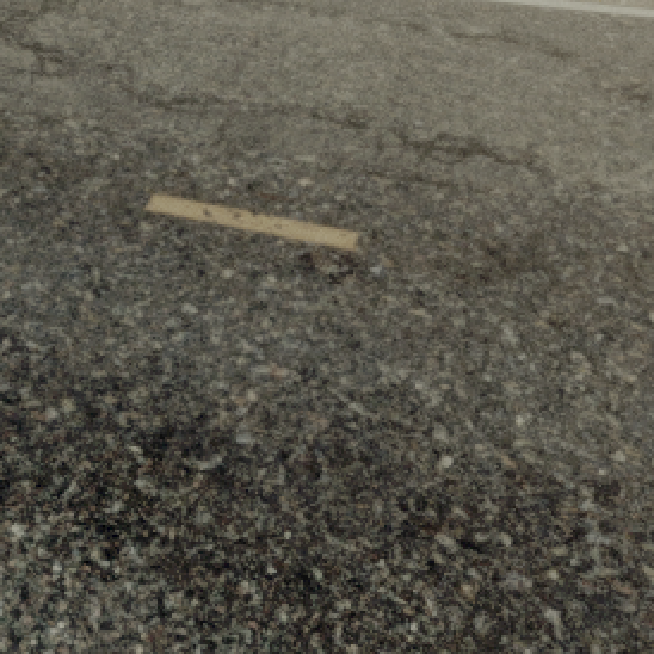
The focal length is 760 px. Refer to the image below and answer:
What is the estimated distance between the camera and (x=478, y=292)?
17.8ft

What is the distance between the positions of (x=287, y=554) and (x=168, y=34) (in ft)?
17.0

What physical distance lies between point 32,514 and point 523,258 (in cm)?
366

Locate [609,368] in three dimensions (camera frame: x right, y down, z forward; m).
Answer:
(1.70, 0.22, 5.12)

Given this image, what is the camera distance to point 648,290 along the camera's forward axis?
547 cm

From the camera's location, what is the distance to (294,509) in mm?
4545

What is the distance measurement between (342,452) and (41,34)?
17.5 feet

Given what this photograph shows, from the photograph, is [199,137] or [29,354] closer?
[29,354]

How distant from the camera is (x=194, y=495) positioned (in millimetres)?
4561

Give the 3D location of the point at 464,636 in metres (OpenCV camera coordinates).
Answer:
(0.65, 1.54, 4.25)

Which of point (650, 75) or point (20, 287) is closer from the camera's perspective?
point (20, 287)

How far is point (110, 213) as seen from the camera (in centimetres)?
574

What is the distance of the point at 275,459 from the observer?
4.69 meters

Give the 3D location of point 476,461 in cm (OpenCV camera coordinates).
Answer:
(82, 75, 474)

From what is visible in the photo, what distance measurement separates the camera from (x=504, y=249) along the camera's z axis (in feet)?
18.5

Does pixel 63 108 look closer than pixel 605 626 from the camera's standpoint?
No

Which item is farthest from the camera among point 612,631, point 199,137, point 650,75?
point 650,75

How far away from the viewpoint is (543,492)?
466cm

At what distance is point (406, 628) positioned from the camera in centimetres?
425

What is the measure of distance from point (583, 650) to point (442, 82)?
178 inches

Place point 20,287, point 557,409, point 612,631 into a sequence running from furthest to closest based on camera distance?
point 20,287 → point 557,409 → point 612,631

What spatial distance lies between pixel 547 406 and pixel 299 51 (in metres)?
4.03

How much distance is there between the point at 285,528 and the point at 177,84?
13.6ft
